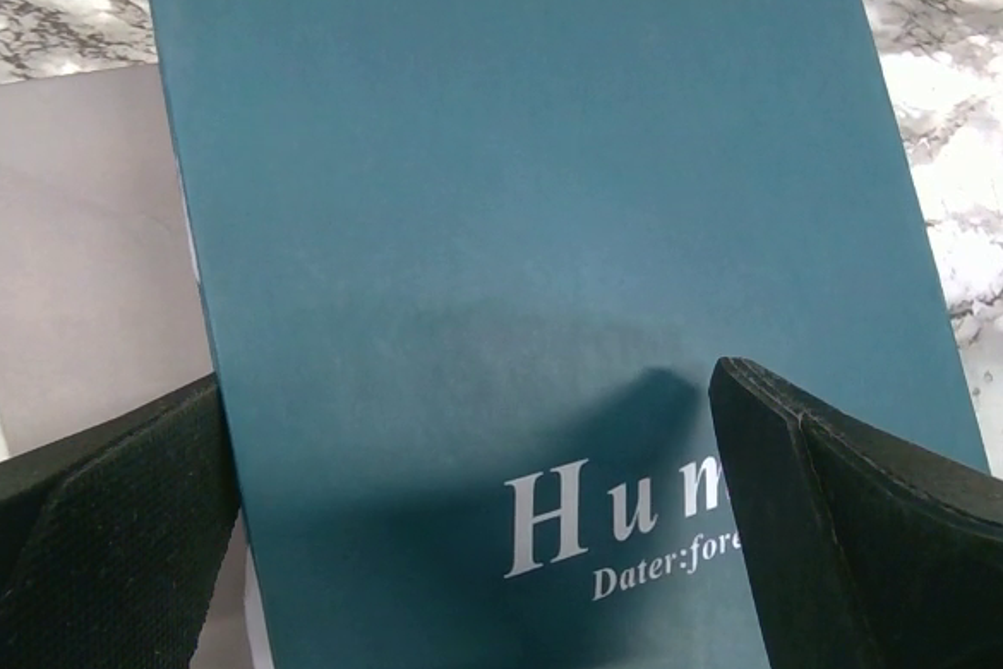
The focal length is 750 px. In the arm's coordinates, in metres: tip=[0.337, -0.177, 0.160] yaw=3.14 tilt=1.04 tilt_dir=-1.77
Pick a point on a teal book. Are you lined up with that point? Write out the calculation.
Teal book: at (549, 191)
Going straight down, the gripper lands at: (486, 374)
Error right in the image ≈ 0.010 m
Error up in the image ≈ 0.035 m
Image right, in the arm's axes = (cos(yaw), sin(yaw)) = (cos(3.14), sin(3.14)) = (-1.000, 0.002)
Image up, in the arm's axes = (-sin(yaw), cos(yaw)) = (-0.002, -1.000)
Move = error right × image right + error up × image up = 0.010 × (-1.000, 0.002) + 0.035 × (-0.002, -1.000) = (-0.010, -0.035) m
Goal = tip + move = (0.337, -0.177) + (-0.010, -0.035) = (0.327, -0.212) m
Distance to move = √((-0.010)² + (-0.035)²) = 0.036 m
Lined up (within 0.02 m)? 0.036 ≥ 0.02, so no
